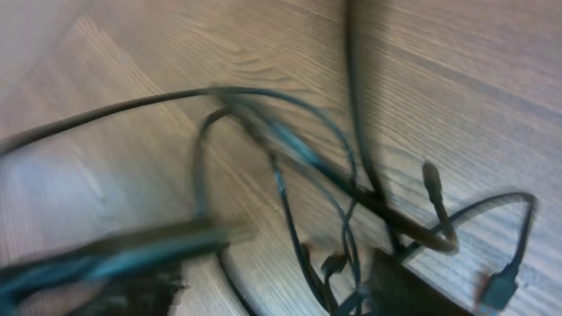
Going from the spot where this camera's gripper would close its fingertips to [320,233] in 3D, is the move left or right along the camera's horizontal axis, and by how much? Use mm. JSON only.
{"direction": "right", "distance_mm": 40}

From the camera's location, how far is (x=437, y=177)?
0.247m

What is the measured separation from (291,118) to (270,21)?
0.163m

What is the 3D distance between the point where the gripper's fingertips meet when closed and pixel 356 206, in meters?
0.185

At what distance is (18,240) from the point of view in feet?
1.477

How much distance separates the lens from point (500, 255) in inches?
8.35

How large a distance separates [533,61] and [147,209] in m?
0.436

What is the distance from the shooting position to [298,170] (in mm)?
301

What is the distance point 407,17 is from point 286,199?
24.1cm

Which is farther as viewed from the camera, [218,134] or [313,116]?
[218,134]

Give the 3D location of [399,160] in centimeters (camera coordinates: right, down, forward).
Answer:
(11.3, 0.3, 26.4)

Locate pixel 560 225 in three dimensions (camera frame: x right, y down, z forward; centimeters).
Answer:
(20.5, 5.0, 20.5)

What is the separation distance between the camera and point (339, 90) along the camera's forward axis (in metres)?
0.315

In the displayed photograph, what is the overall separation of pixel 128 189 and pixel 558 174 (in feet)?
1.494

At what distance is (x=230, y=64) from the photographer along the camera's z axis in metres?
0.396

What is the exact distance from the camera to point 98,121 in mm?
472

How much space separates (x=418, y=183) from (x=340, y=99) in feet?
0.388

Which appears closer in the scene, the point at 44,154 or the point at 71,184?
the point at 71,184

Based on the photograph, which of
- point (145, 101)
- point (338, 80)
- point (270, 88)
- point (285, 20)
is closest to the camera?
point (338, 80)

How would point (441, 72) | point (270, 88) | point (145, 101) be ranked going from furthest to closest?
point (145, 101) > point (270, 88) > point (441, 72)

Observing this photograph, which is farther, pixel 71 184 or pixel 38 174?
pixel 38 174

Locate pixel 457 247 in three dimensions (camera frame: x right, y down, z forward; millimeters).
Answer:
(142, 72, 224)

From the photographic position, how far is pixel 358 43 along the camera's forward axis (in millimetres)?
326

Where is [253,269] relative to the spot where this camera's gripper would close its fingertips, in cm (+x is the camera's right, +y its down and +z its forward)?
(-2.5, 7.8, 18.8)

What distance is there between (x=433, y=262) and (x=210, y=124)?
0.287 meters

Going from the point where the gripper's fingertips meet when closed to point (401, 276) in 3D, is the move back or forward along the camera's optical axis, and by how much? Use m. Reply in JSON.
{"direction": "back", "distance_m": 0.023}

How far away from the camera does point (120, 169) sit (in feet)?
1.345
